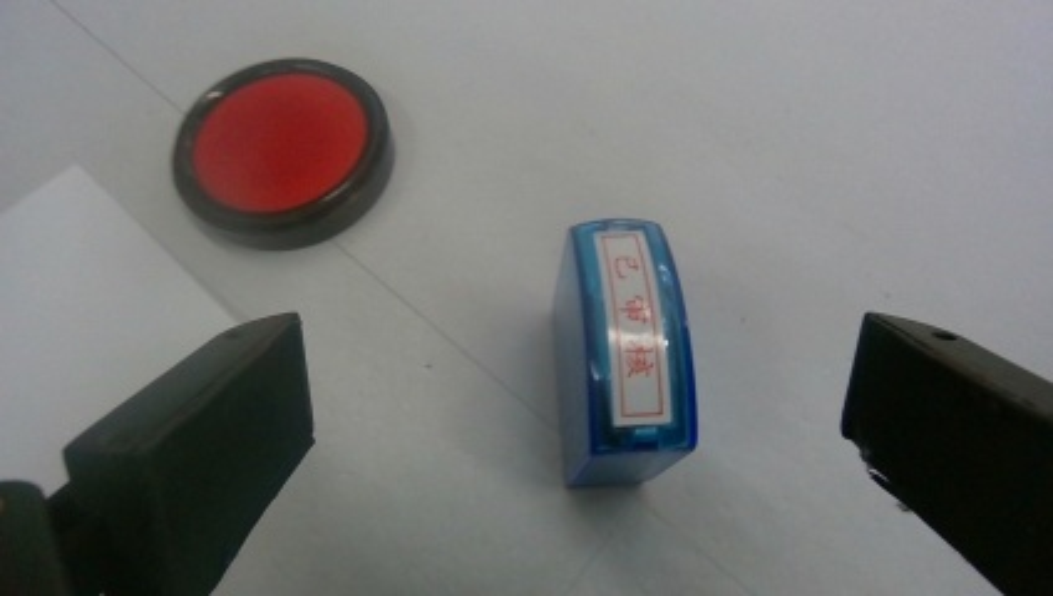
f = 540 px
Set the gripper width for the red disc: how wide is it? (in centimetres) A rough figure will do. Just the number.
6
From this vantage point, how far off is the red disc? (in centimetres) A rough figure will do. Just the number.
17
